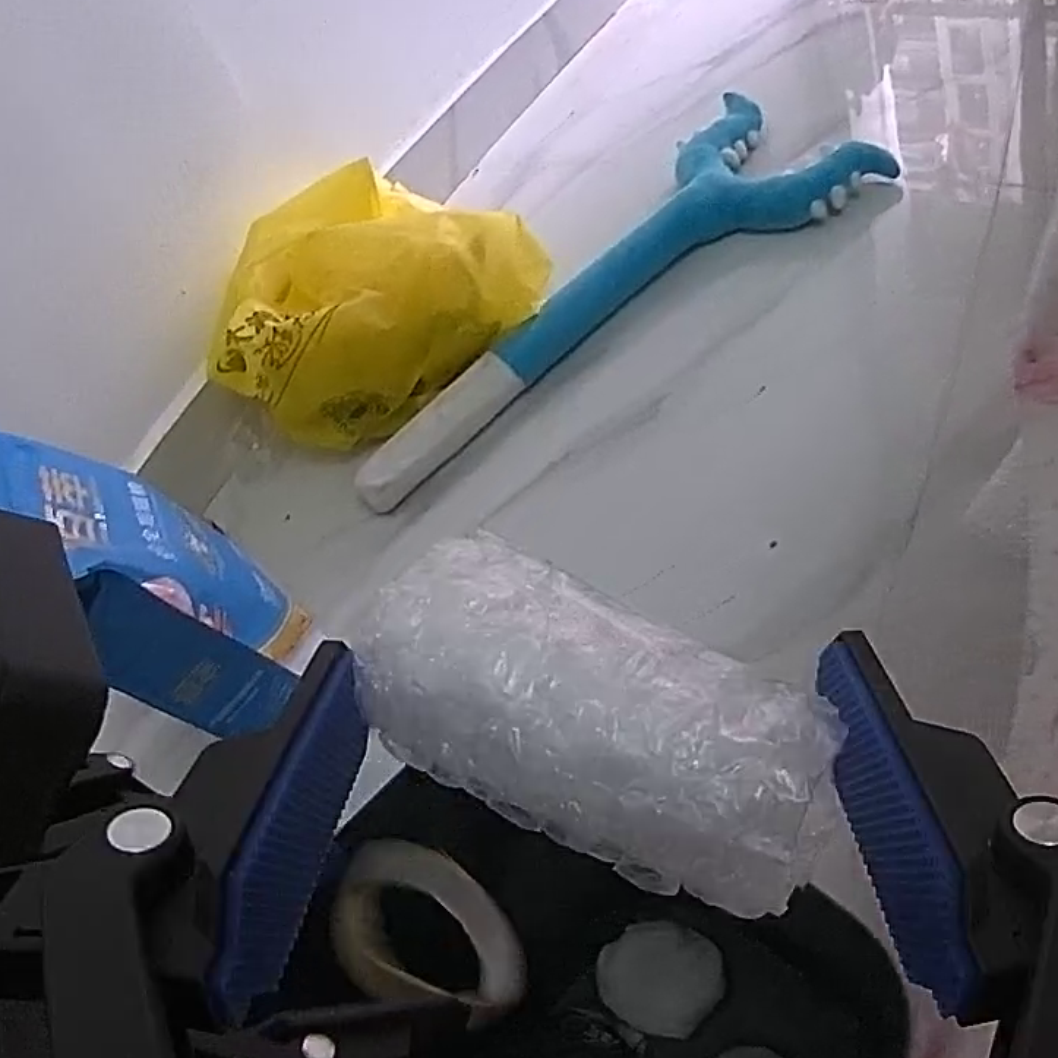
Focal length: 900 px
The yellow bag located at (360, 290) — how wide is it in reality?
Approximately 27.3 cm.

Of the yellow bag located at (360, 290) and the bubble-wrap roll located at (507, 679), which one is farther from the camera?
The farther one is the yellow bag.

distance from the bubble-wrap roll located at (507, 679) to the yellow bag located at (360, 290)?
Approximately 75.5 cm.

